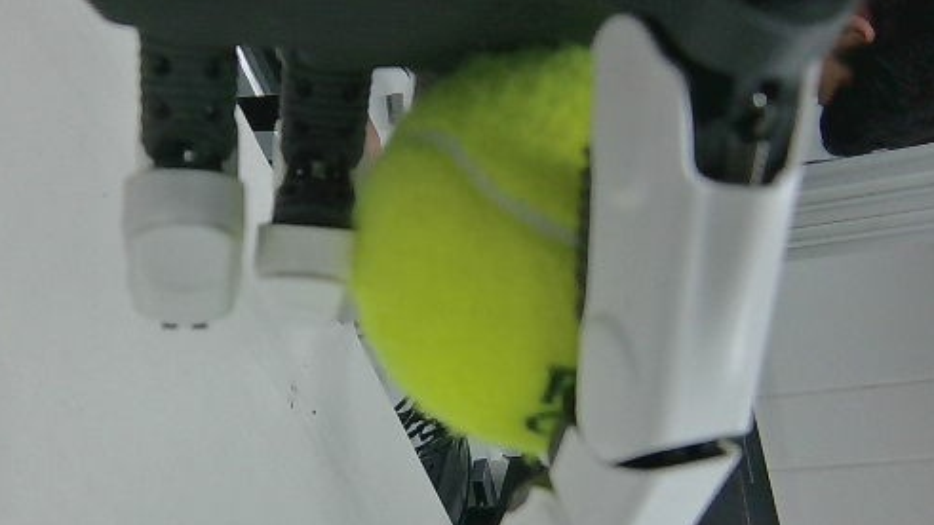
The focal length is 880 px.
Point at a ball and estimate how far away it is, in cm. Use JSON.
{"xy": [480, 263], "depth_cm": 11.0}
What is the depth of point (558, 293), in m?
0.107
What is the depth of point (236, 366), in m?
0.566
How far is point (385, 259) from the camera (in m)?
0.119
